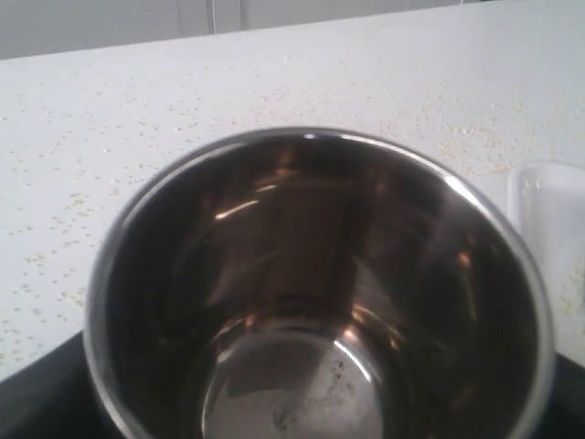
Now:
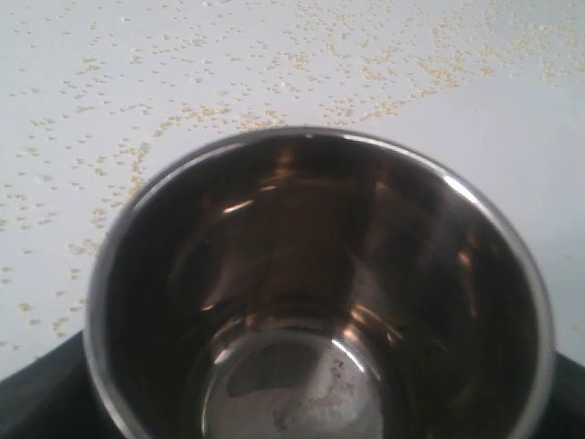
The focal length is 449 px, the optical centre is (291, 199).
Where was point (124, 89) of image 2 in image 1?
[103, 221]
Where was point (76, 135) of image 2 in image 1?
[62, 271]
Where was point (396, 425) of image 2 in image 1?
on the gripper
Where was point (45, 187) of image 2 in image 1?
[36, 323]
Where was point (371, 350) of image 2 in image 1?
moved
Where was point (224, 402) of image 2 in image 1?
on the gripper
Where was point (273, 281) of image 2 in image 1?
moved
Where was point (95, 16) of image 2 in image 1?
[81, 150]
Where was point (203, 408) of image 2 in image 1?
on the gripper
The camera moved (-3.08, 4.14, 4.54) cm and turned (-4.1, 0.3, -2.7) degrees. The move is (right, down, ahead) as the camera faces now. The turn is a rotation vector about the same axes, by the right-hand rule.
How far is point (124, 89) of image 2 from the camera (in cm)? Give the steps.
Same point in image 1: (103, 221)
Lens distortion: small
Without the rotation = (103, 221) rotated by (4.1, -0.3, 2.7) degrees = (100, 180)
Parallax in y = 180 - 89 = 91 px
Pixels from centre = 180 - 199 = -19 px
Depth = (focal length * move down - pixels from centre * move ahead) / parallax = (449 * 4.14 - (-19) * 4.54) / 91 = (1858.86 - (-86.26)) / 91 = 1945.12 / 91 = 21.4 cm
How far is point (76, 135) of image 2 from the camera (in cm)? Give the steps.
Same point in image 1: (62, 271)
Lens distortion: small
Without the rotation = (62, 271) rotated by (4.1, -0.3, 2.7) degrees = (59, 228)
Parallax in y = 228 - 135 = 93 px
Pixels from centre = 228 - 199 = 29 px
Depth = (focal length * move down - pixels from centre * move ahead) / parallax = (449 * 4.14 - 29 * 4.54) / 93 = (1858.86 - 131.66) / 93 = 1727.2 / 93 = 18.6 cm
